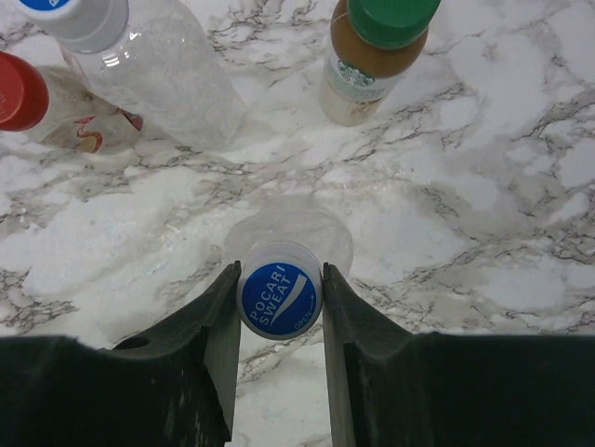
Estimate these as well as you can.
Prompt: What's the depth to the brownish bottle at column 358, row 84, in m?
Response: Close to 0.214 metres.

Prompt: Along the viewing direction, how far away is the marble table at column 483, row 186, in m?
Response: About 0.329 metres from the camera.

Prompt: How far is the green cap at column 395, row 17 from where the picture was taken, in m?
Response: Around 0.157 metres.

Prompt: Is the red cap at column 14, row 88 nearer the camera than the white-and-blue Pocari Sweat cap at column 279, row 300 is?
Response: No

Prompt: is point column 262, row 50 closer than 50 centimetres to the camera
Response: Yes

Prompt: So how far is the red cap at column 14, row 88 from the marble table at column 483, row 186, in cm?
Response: Roughly 34.6 centimetres in a straight line.

